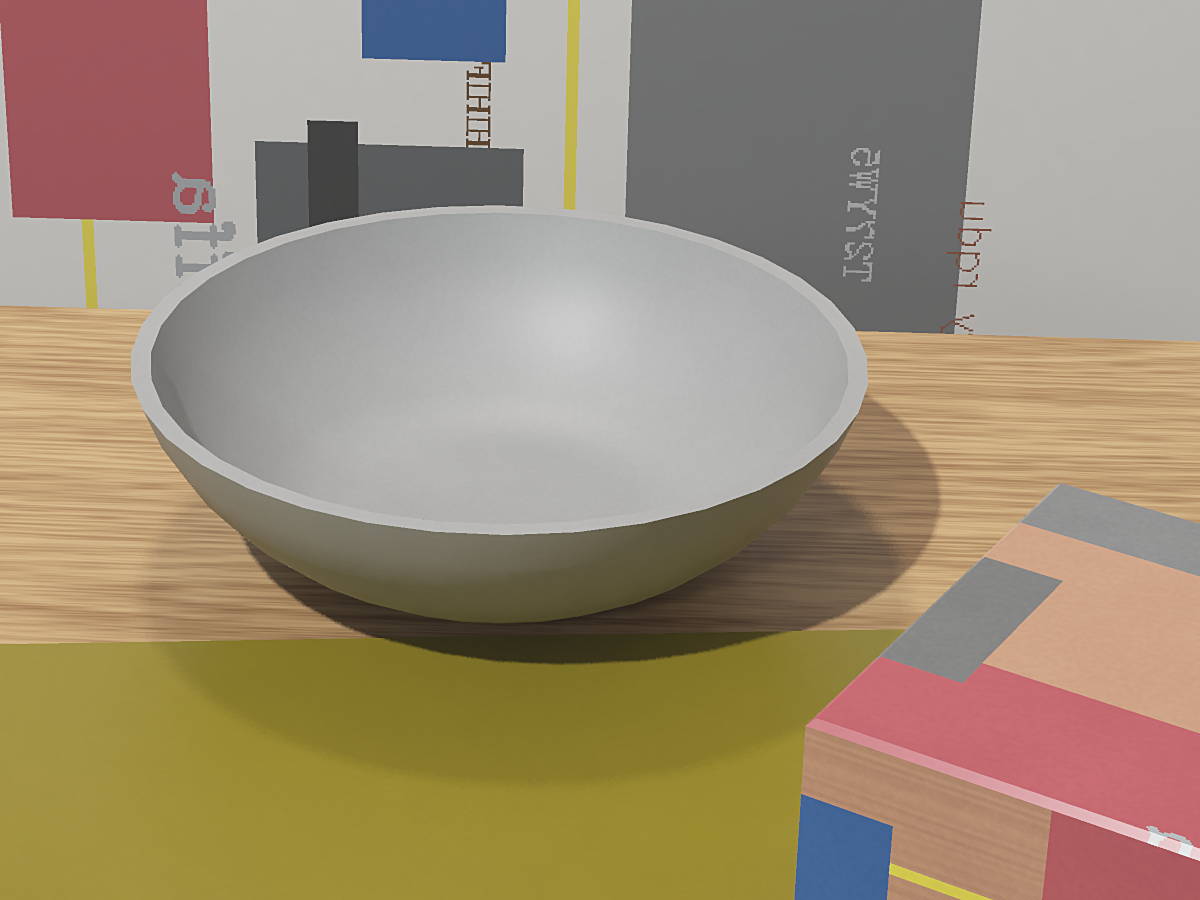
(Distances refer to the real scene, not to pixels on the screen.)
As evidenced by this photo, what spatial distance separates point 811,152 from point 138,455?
1.120 ft

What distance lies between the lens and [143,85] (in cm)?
83.9

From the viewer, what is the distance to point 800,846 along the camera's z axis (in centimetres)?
34.5

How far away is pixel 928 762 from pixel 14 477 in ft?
0.79

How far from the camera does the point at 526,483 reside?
0.52m

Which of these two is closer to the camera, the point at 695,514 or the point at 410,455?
the point at 695,514

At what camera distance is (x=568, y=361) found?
54.5 cm

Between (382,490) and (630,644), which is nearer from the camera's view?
(630,644)

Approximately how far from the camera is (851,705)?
340 millimetres

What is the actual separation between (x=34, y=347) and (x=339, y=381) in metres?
0.07

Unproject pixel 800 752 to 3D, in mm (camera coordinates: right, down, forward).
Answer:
(28, 43, 463)

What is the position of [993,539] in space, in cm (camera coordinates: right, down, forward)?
(6.3, 1.4, 52.1)

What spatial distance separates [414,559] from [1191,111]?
17.01 inches

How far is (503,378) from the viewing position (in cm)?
54.5

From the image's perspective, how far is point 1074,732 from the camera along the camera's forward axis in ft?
1.10

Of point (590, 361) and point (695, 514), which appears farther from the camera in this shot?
point (590, 361)

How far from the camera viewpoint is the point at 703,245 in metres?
0.54

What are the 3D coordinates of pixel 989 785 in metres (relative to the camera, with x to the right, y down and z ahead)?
(0.039, 0.034, 0.328)

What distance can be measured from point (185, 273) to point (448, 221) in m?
0.33

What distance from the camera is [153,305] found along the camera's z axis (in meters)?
0.87
